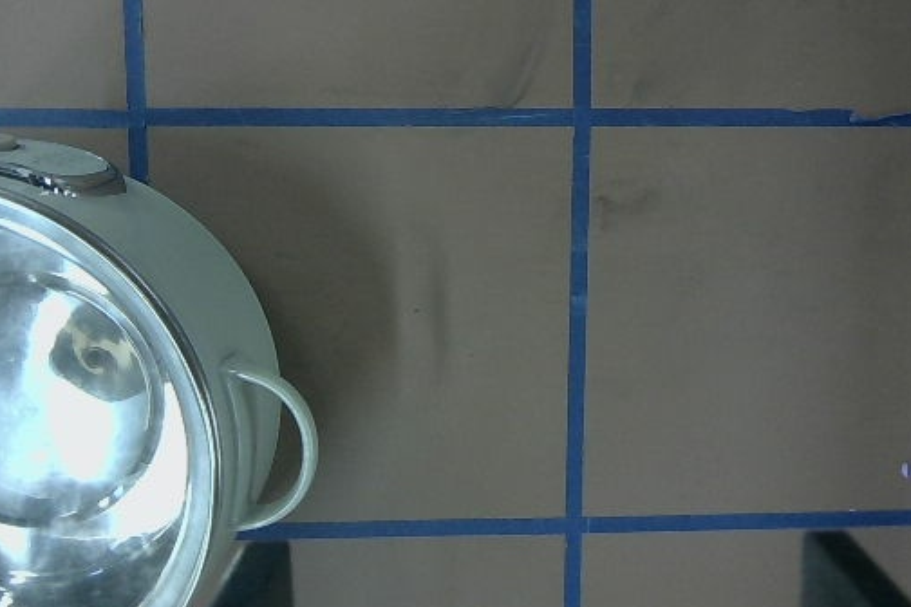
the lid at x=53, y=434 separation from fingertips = 349 millimeters.
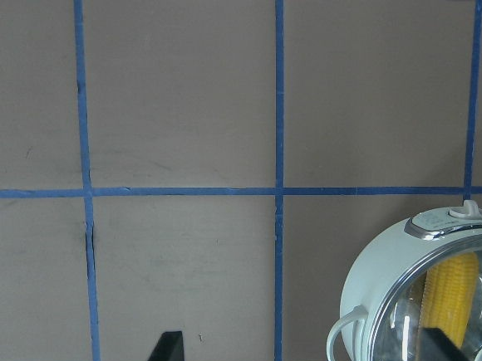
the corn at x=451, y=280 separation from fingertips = 307 millimeters.
